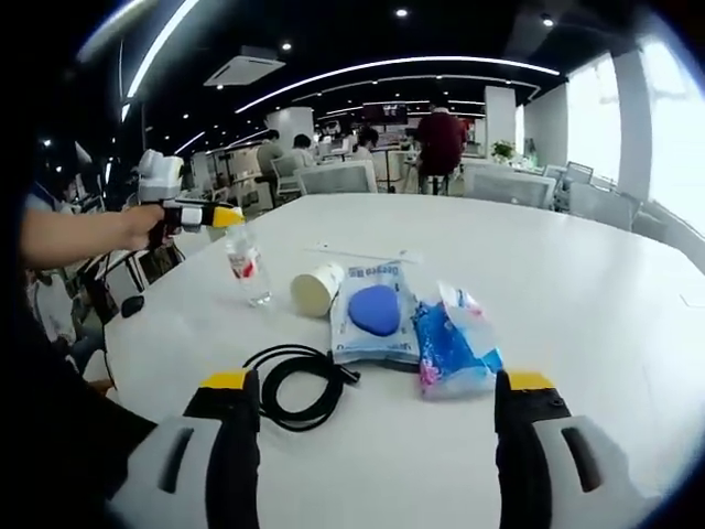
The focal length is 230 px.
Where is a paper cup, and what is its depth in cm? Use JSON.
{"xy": [313, 289], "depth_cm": 34.5}
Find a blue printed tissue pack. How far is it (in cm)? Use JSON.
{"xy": [453, 351], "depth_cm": 23.4}
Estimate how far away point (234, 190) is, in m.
4.10
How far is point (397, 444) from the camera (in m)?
0.18
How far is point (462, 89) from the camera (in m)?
4.18
